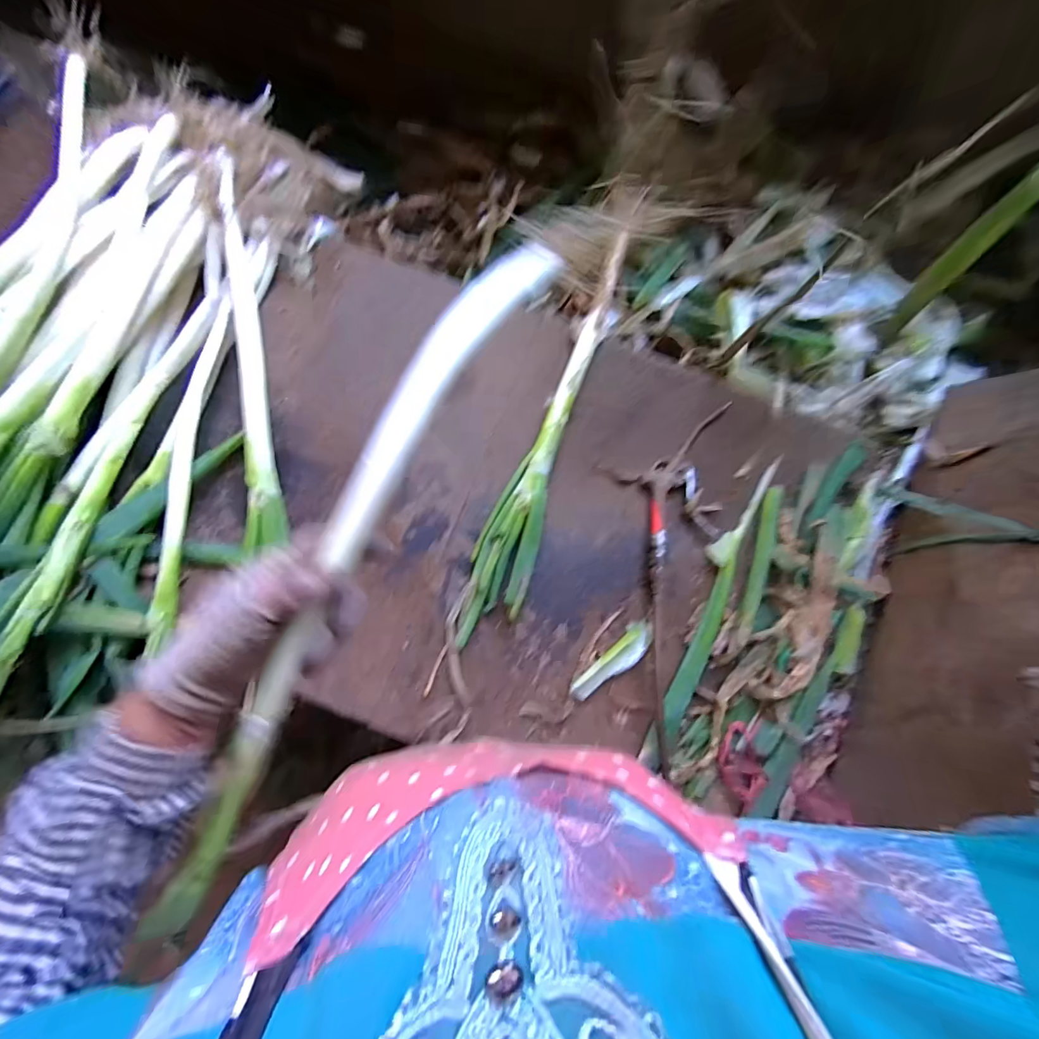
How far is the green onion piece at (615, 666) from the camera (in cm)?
55.1
